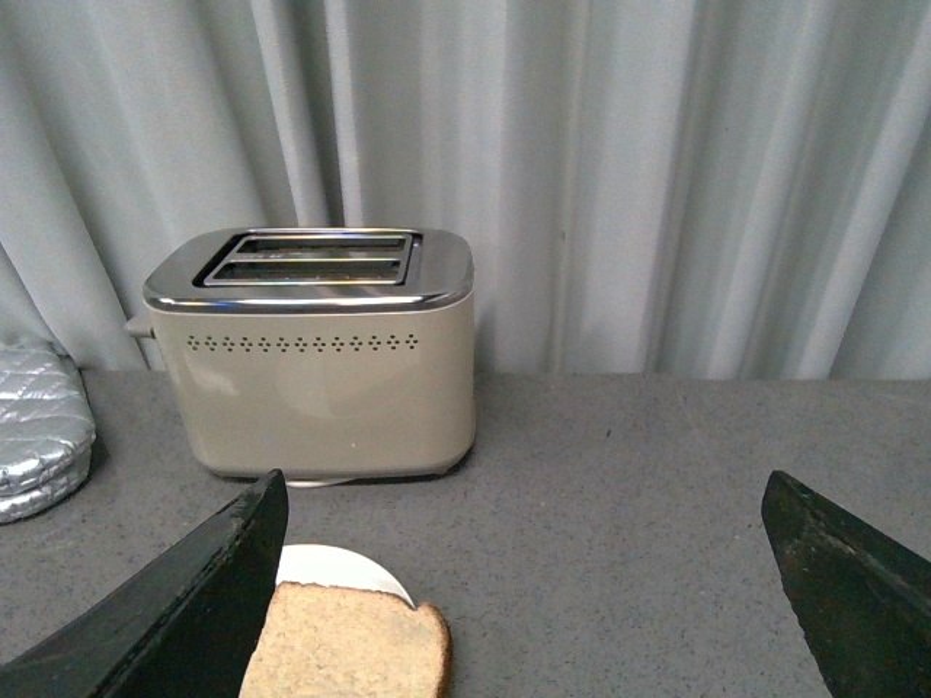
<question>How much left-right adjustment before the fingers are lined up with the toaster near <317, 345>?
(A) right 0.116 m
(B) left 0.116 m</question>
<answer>B</answer>
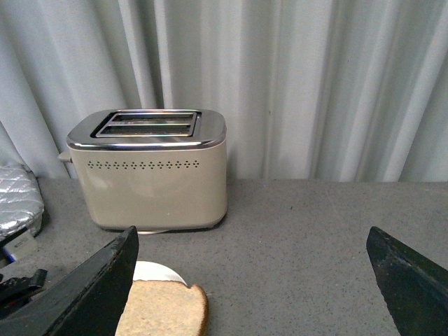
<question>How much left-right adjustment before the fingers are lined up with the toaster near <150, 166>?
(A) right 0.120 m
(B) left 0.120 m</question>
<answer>B</answer>
